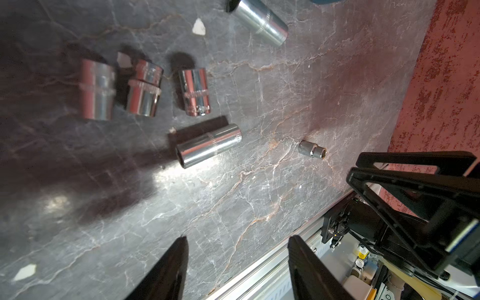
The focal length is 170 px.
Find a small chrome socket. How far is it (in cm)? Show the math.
Position in the image: (311, 149)
Endpoints: (298, 145), (325, 154)
Span in the image = √((325 - 298)² + (154 - 145)²) = 28 px
True span ≈ 3.3 cm
Distance from the camera = focal length × true span / span in the image = 170 × 3.3 / 28 = 20.0 cm
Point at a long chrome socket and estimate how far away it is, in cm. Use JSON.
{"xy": [209, 145], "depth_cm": 11.6}
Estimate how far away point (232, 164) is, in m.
0.154
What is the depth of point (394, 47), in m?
0.319
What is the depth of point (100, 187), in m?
0.098
